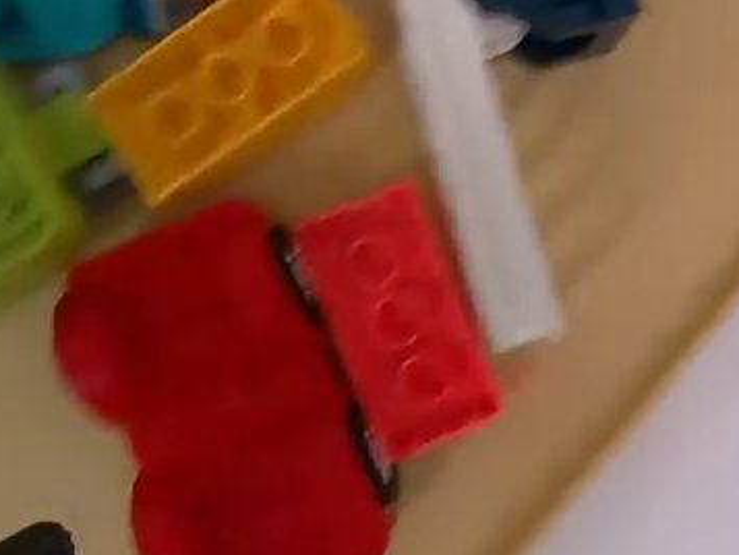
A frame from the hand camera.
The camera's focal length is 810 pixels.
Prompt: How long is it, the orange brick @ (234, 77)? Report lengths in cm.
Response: 6.5 centimetres

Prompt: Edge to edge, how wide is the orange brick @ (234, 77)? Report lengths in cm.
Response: 3.4 centimetres

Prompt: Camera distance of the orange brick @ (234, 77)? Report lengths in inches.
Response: 7.7 inches

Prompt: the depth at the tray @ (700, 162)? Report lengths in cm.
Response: 21.1 centimetres

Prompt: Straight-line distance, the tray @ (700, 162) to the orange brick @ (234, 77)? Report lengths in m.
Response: 0.120 metres

